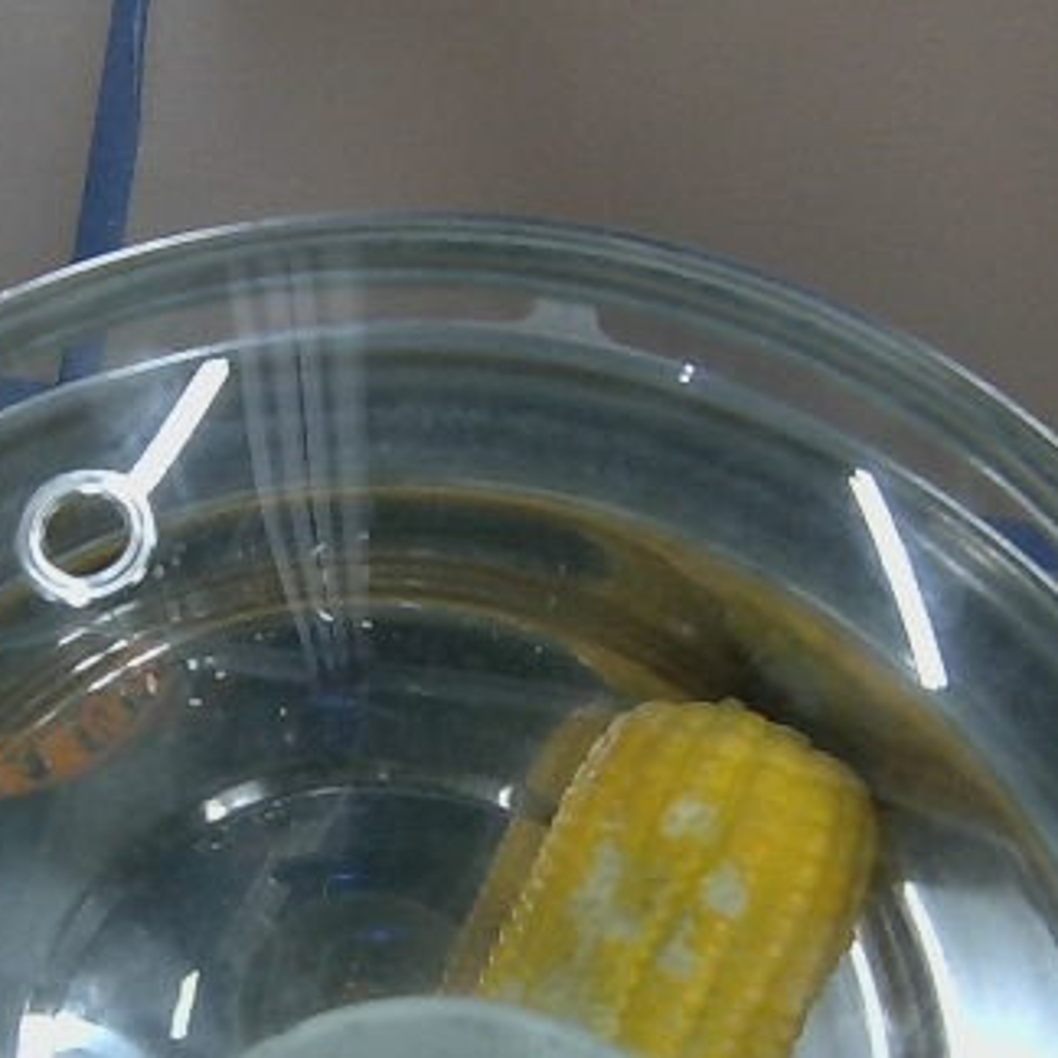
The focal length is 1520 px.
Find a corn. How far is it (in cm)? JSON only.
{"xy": [684, 919], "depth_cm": 23.0}
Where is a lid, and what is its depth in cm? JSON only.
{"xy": [66, 729], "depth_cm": 25.0}
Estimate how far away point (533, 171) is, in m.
0.33
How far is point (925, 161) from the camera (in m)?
0.33
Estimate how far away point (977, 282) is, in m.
0.33
